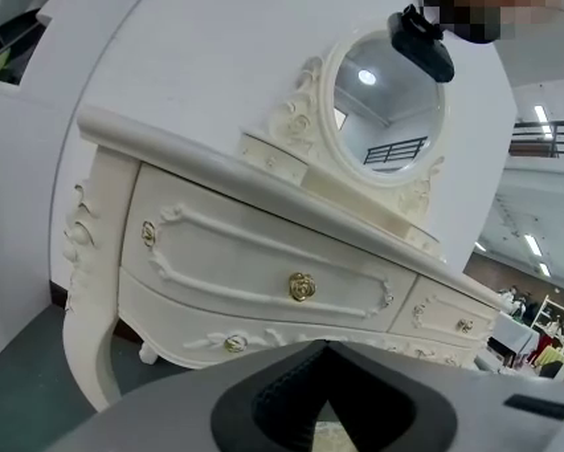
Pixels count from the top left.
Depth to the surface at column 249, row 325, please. Roughly 223 millimetres.
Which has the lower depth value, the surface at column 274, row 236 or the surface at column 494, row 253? The surface at column 274, row 236.
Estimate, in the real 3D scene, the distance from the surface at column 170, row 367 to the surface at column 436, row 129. Roughly 1397 millimetres.
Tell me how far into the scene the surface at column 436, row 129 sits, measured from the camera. Roughly 620 millimetres.
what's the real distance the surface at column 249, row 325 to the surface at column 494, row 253 Roughly 6070 millimetres.
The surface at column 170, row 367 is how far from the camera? Roughly 643 millimetres.
